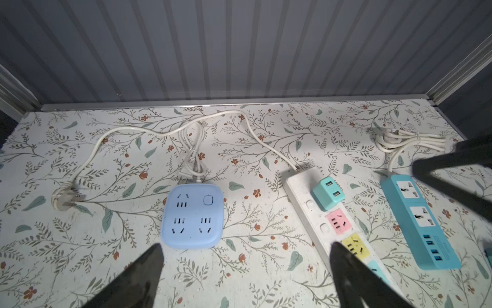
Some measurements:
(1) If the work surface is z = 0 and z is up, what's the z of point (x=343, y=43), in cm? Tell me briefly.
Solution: Relative to the work surface, the height of point (x=343, y=43) is 13.2 cm.
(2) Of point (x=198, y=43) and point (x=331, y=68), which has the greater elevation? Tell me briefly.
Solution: Of point (x=198, y=43) and point (x=331, y=68), point (x=198, y=43) is higher.
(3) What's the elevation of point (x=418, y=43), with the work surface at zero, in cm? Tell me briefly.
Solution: Measured up from the work surface, point (x=418, y=43) is at 13.7 cm.
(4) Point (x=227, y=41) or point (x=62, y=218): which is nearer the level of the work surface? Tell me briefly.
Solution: Of point (x=227, y=41) and point (x=62, y=218), point (x=62, y=218) is lower.
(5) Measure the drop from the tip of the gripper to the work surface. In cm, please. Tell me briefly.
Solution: The fingertips are 22.3 cm off the work surface.
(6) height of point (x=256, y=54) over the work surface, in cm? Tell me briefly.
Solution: Point (x=256, y=54) is 10.2 cm above the work surface.
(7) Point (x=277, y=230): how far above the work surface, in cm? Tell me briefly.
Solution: Measured up from the work surface, point (x=277, y=230) is at 0.0 cm.
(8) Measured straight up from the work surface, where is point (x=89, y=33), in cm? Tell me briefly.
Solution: Measured up from the work surface, point (x=89, y=33) is at 13.8 cm.
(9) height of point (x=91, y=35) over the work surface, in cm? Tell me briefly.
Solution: Point (x=91, y=35) is 13.5 cm above the work surface.
